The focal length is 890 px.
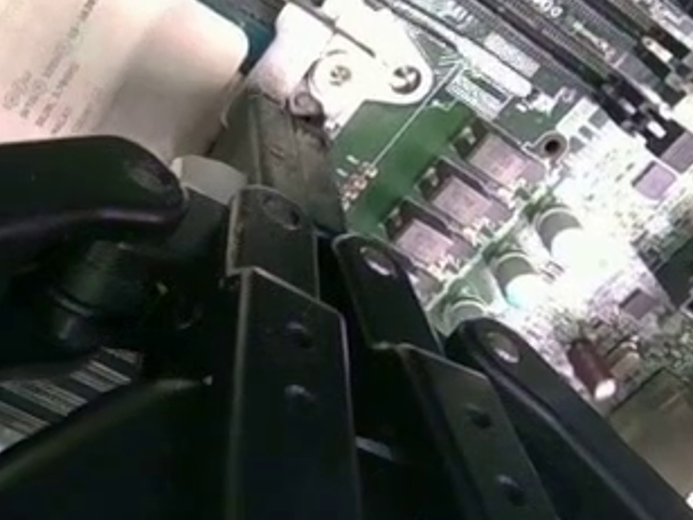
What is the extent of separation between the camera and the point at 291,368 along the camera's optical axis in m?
0.088

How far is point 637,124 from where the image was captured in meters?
0.157

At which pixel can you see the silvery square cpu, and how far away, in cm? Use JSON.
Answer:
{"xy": [93, 37], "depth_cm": 14.0}

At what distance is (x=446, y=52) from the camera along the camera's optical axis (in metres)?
0.160

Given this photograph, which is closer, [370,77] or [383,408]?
[383,408]

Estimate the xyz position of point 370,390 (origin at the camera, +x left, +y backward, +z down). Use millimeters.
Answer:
(-2, -107, 15)

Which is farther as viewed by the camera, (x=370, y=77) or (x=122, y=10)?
(x=370, y=77)

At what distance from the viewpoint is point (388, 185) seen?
174 mm

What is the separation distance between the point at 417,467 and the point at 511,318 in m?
0.107

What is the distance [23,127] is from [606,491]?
0.105m

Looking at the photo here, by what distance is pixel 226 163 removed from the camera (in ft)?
0.482

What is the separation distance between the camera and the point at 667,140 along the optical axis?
15.6cm

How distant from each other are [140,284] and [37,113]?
0.183ft

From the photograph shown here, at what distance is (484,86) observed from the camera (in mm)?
165

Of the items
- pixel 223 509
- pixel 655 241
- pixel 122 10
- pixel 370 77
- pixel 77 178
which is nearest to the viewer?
pixel 223 509

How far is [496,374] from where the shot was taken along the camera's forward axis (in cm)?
11.7

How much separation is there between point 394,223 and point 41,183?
0.297 feet

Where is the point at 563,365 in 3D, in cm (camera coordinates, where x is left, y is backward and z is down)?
(-4.6, -20.4, 2.3)
